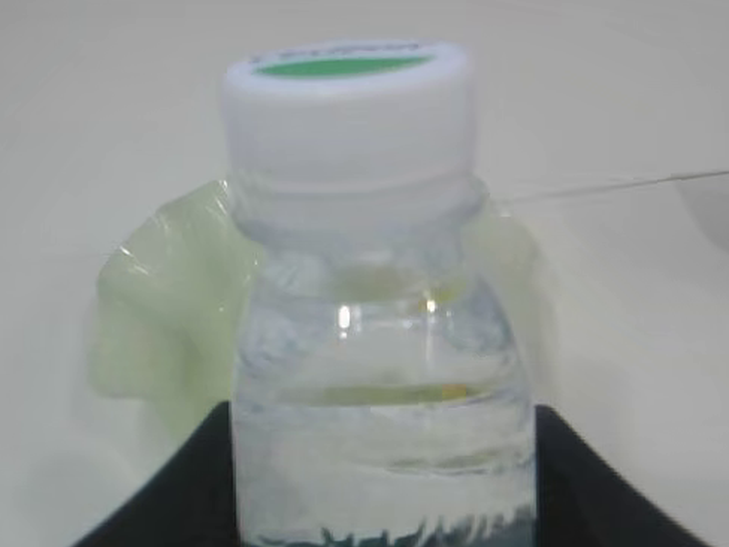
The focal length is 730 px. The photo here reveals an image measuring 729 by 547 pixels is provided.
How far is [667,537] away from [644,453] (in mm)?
281

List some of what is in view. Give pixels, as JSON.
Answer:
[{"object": "bottle", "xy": [380, 378]}]

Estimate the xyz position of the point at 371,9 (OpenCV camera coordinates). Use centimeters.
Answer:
(0.7, -26.5, 73.8)

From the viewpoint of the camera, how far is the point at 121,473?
348 mm

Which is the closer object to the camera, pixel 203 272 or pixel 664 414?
pixel 664 414

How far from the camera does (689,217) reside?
46.5 centimetres

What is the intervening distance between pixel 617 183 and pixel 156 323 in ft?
1.04

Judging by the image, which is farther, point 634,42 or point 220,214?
point 634,42

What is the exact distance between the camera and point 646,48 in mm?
641

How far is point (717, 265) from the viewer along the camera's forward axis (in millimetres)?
431

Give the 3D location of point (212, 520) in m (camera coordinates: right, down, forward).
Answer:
(-0.019, 0.031, 0.093)

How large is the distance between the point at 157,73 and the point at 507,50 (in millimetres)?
312

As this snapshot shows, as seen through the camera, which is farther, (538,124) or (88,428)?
(538,124)

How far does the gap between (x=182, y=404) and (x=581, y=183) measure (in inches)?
12.16

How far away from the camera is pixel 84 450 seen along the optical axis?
1.176 ft

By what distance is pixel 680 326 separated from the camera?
0.40 meters

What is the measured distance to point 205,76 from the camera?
64.7 centimetres

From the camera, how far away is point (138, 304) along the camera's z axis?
367 millimetres
